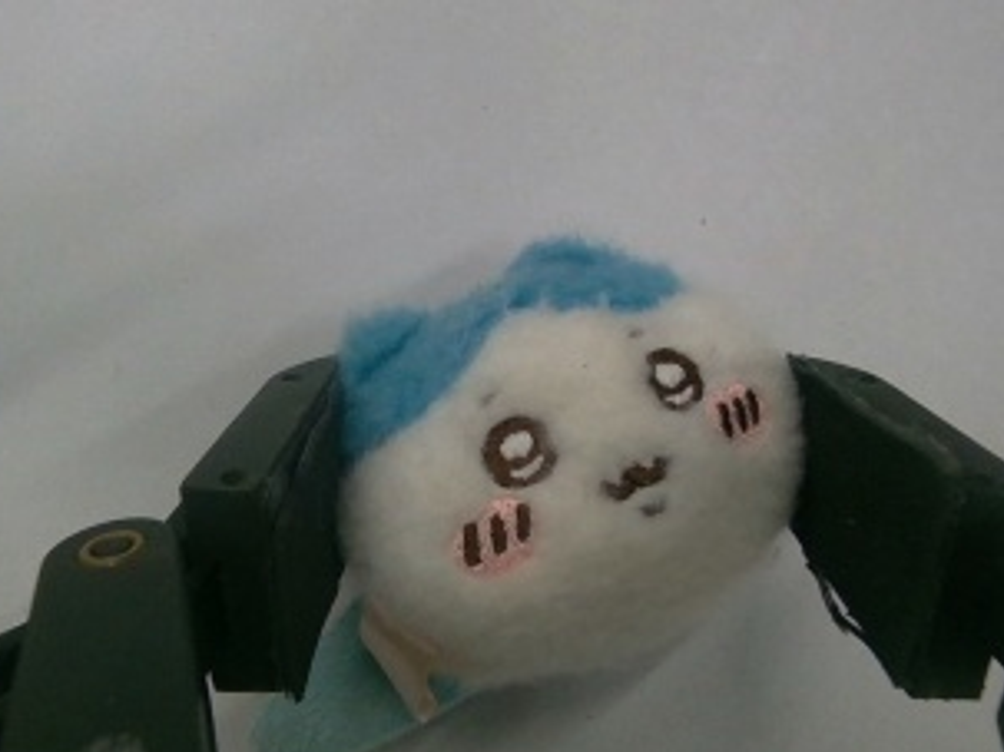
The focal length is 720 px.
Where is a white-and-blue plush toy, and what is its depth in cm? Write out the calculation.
Pixel: (574, 429)
Opposite edges: (438, 310), (564, 673)
Size in pixels = √((564 − 438)² + (673 − 310)²) = 384 px
Real size ≈ 4.3 cm
Distance = focal length × real size ÷ size in pixels = 720 × 4.3 ÷ 384 = 8.1 cm
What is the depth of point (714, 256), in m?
0.130
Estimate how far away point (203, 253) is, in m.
0.121
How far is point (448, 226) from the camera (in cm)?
12.6
